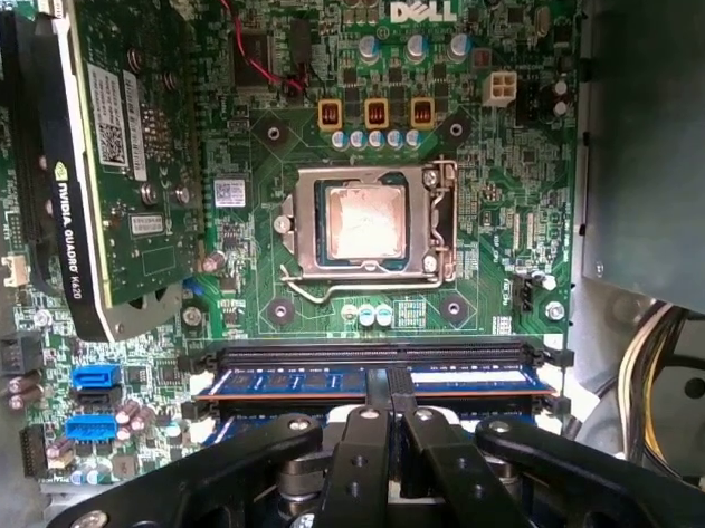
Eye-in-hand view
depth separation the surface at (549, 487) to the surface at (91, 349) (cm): 10
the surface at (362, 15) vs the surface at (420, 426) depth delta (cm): 6
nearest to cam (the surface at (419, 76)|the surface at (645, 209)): surface at (645, 209)
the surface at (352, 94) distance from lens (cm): 18
